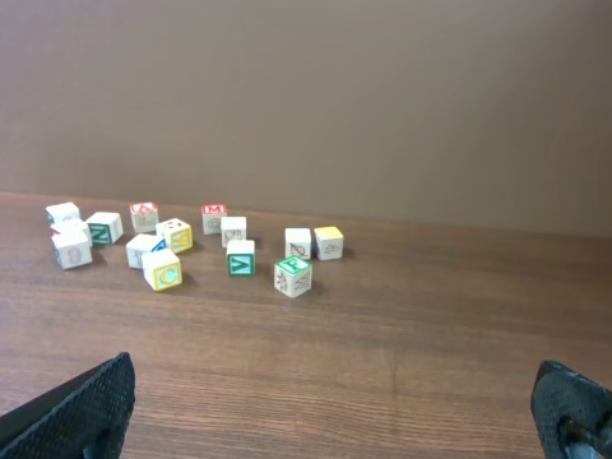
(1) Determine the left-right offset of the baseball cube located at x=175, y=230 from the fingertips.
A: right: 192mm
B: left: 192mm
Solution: B
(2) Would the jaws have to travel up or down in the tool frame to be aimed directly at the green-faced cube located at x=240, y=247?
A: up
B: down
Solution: B
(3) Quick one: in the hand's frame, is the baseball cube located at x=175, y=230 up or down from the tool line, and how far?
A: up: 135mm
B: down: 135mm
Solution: B
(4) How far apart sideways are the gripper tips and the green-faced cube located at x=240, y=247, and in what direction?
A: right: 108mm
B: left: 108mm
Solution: B
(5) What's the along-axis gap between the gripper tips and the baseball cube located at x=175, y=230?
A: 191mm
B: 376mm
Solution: B
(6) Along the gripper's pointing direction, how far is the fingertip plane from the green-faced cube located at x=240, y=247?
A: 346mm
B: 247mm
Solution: A
